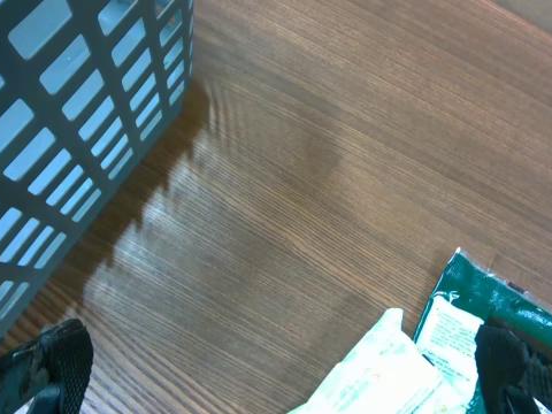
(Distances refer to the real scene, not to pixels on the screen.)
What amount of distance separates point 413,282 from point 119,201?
25.6 cm

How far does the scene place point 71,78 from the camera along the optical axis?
16.9cm

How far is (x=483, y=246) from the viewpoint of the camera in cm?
33.1

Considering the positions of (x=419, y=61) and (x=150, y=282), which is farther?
(x=419, y=61)

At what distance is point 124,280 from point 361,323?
19.1cm

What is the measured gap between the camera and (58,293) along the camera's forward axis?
0.940 feet

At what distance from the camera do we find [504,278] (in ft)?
1.064

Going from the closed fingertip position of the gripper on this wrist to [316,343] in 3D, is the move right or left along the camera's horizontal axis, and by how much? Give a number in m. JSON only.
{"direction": "right", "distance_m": 0.031}

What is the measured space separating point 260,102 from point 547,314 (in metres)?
0.317

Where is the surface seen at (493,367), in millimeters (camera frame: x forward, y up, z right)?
(83, -37, 50)

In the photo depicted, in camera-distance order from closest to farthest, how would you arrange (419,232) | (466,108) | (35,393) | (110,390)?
(35,393)
(110,390)
(419,232)
(466,108)

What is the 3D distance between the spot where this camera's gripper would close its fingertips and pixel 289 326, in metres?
0.208

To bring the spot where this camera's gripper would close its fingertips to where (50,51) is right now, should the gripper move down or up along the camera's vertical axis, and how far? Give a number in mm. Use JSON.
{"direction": "up", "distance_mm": 95}

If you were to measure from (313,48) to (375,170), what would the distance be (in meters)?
0.144

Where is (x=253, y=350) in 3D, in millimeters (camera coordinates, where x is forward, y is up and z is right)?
(287, -110, -17)

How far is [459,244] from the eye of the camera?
330 millimetres

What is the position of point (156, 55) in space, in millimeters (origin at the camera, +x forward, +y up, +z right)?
(229, 92, -72)

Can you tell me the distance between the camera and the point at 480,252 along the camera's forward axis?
0.329 m

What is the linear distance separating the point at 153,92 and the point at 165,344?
0.601ft

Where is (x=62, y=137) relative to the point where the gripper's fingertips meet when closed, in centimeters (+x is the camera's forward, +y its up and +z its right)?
(9.4, 6.9, -10.8)

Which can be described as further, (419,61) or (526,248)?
(419,61)

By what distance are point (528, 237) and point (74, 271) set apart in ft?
1.297

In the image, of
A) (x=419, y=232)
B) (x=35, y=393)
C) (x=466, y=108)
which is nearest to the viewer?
(x=35, y=393)

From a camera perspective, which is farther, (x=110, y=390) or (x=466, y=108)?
(x=466, y=108)

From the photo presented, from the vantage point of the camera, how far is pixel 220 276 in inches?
11.87

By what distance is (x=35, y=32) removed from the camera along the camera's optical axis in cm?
13.7

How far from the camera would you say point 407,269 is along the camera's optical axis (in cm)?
31.8
